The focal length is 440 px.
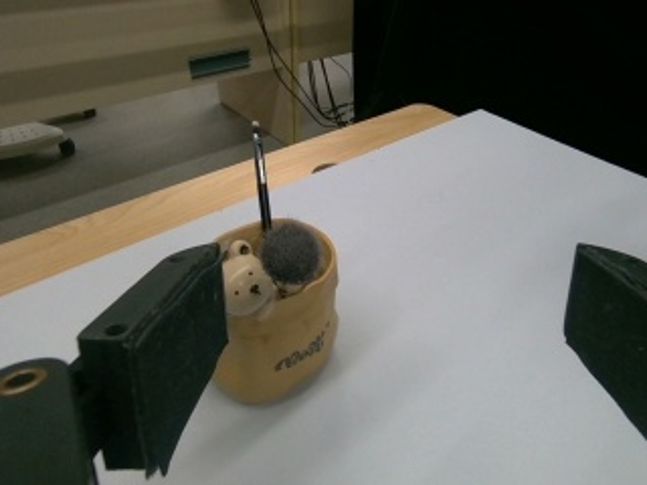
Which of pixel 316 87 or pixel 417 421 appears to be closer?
pixel 417 421

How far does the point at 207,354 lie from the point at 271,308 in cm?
12.2

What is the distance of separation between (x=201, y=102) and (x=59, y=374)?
2.273 meters

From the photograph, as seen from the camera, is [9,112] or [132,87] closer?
[9,112]

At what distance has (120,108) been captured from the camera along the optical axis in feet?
6.829

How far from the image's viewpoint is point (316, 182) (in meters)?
0.443

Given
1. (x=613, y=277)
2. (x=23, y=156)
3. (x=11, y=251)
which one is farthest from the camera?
(x=23, y=156)

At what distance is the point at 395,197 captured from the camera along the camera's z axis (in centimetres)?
42.5

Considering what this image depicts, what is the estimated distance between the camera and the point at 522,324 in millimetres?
302

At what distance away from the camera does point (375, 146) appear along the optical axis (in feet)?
1.793

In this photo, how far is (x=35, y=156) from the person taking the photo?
1.716m

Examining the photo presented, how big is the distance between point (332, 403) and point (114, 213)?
29.6cm

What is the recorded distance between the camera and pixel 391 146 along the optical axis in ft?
1.667

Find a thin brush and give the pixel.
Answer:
[261, 186]

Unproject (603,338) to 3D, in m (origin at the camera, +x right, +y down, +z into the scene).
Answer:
(0.055, 0.019, 0.082)

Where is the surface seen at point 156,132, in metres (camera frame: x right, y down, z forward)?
(-0.700, -0.465, 1.893)

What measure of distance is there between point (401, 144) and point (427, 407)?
338 millimetres

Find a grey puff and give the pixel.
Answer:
[292,251]

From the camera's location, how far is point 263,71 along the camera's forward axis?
1.729 m
